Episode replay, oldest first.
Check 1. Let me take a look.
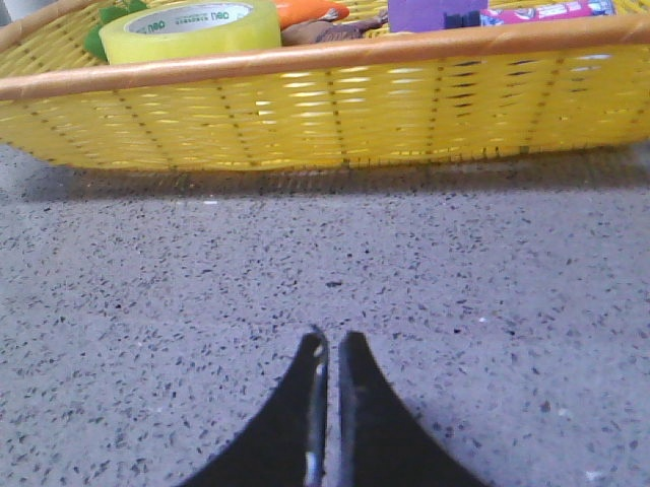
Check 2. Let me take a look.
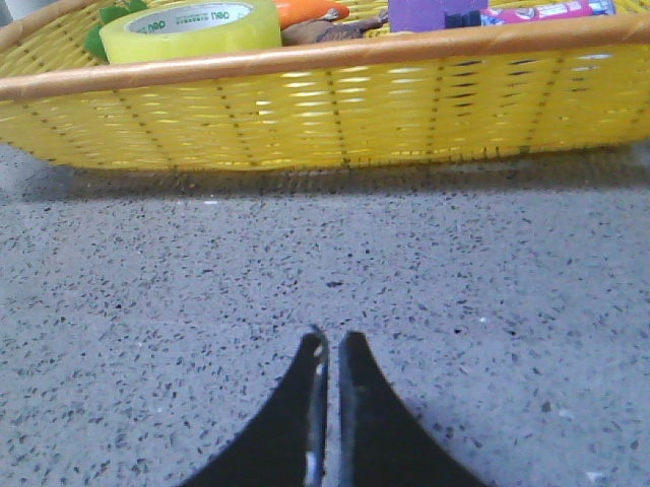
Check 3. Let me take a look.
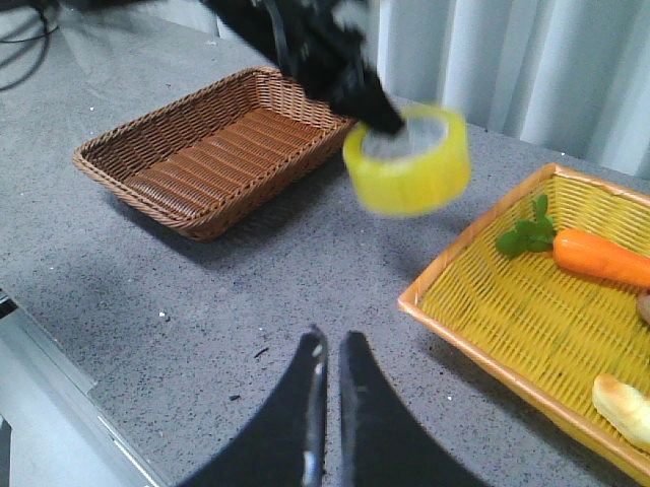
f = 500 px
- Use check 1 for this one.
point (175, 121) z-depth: 226 mm
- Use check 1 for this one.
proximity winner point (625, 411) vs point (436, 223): point (625, 411)
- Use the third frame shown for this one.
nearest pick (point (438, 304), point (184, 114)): point (438, 304)
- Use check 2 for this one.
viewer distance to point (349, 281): 196 mm
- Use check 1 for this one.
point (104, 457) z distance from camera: 148 mm
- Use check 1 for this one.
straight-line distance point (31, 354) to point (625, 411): 198 mm
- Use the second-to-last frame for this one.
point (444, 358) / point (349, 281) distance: 49 mm
